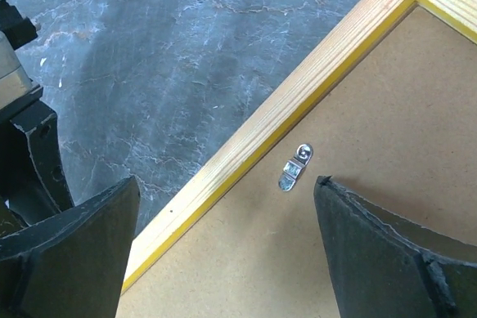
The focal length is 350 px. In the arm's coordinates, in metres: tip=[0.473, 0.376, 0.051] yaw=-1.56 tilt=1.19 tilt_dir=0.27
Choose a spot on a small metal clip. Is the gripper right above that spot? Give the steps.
Small metal clip: at (295, 164)
Going straight down, the gripper lands at: (261, 191)
Gap right in the image ≈ 0.019 m
Gap up in the image ≈ 0.011 m
Image right, in the arm's axes = (cos(yaw), sin(yaw)) = (cos(-1.56), sin(-1.56)) = (0.011, -1.000)
Image up, in the arm's axes = (-sin(yaw), cos(yaw)) = (1.000, 0.011)
Move = gap right × image right + gap up × image up = 0.019 × (0.011, -1.000) + 0.011 × (1.000, 0.011) = (0.011, -0.019) m
Goal = tip + move = (0.473, 0.376) + (0.011, -0.019) = (0.484, 0.357) m
Length of the move = √(0.011² + (-0.019)²) = 0.022 m
Lined up (within 0.02 m)? 0.022 ≥ 0.02, so no
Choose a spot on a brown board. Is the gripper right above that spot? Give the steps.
Brown board: at (434, 132)
Going straight down, the gripper lands at: (261, 191)
Gap right in the image ≈ 0.077 m
Gap up in the image ≈ 0.019 m
Image right, in the arm's axes = (cos(yaw), sin(yaw)) = (cos(-1.56), sin(-1.56)) = (0.011, -1.000)
Image up, in the arm's axes = (-sin(yaw), cos(yaw)) = (1.000, 0.011)
Move = gap right × image right + gap up × image up = 0.077 × (0.011, -1.000) + 0.019 × (1.000, 0.011) = (0.020, -0.077) m
Goal = tip + move = (0.473, 0.376) + (0.020, -0.077) = (0.493, 0.299) m
Length of the move = √(0.020² + (-0.077)²) = 0.080 m
Lined up (within 0.02 m)? 0.080 ≥ 0.02, so no
